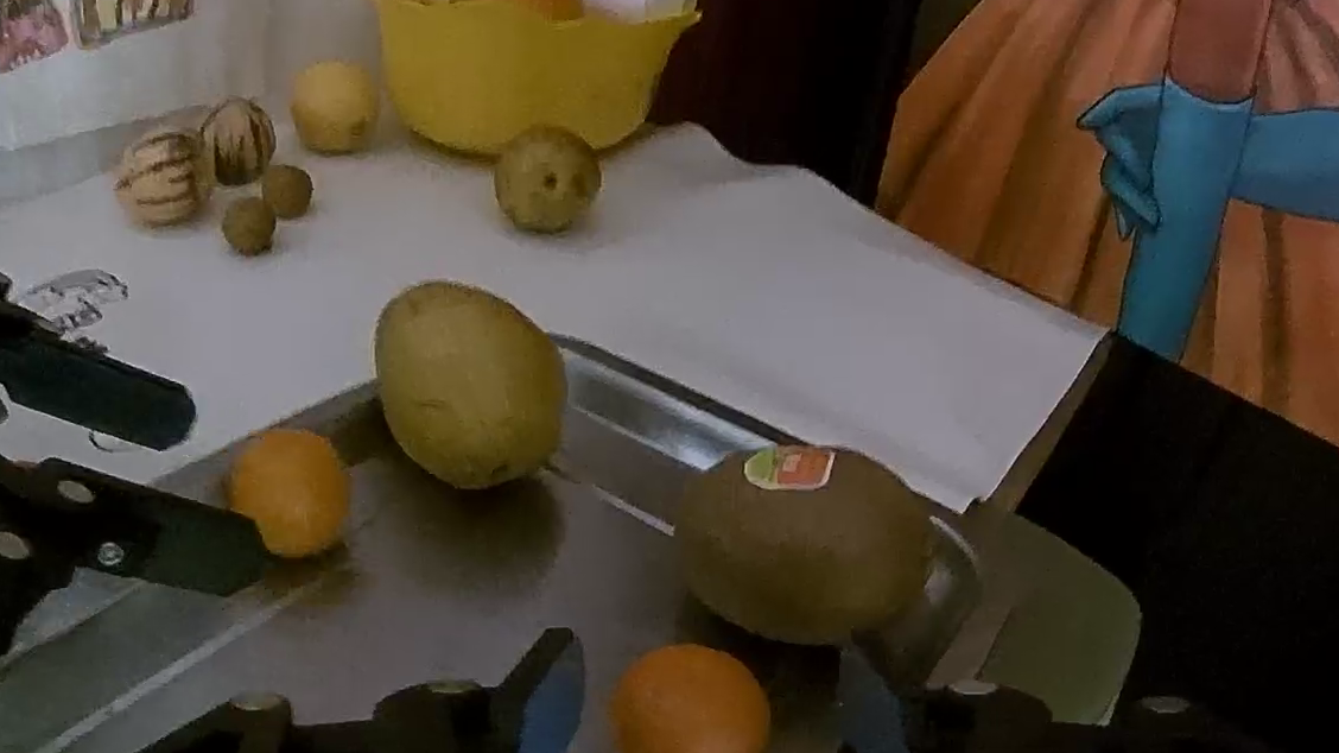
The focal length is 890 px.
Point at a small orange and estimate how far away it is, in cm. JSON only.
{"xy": [691, 720], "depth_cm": 17.2}
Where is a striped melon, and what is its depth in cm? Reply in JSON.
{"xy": [164, 184], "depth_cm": 35.2}
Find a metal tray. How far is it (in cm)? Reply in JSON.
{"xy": [97, 683], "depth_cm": 17.2}
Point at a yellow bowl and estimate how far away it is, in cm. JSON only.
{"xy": [474, 71], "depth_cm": 44.2}
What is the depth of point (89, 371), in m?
0.18
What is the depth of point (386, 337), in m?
0.24
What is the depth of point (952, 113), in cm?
70.0
